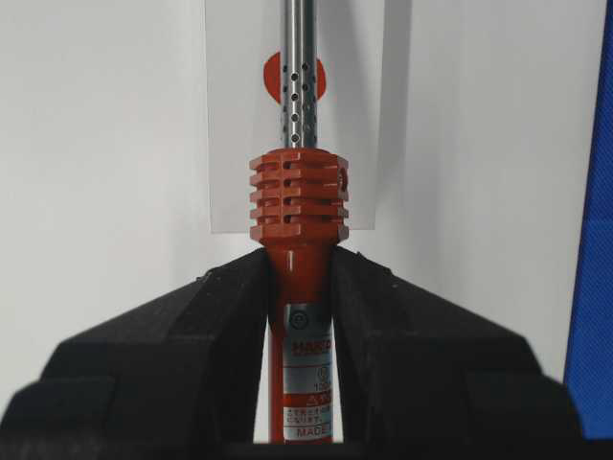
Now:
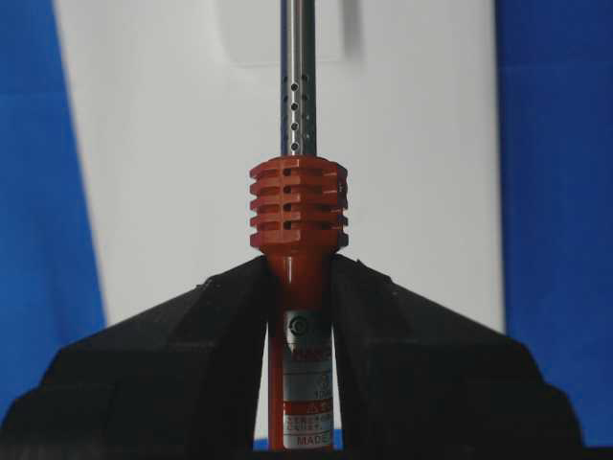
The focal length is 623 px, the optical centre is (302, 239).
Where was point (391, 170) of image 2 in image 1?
hidden
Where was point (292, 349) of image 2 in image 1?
moved
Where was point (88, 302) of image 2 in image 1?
out of view
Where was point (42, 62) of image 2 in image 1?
out of view
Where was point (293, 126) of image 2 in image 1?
moved
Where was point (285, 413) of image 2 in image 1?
moved
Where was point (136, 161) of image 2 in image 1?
hidden
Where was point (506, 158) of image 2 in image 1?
[576, 349]
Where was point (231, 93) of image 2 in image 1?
[207, 261]
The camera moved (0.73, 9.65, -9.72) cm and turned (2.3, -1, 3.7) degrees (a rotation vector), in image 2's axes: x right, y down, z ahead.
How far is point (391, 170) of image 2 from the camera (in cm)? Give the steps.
Same point in image 1: hidden, so can't triangulate
Depth by eye ≈ 34.7 cm
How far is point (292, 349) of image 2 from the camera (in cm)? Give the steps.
Same point in image 1: it moved, so can't triangulate
Depth by eye ≈ 15.1 cm
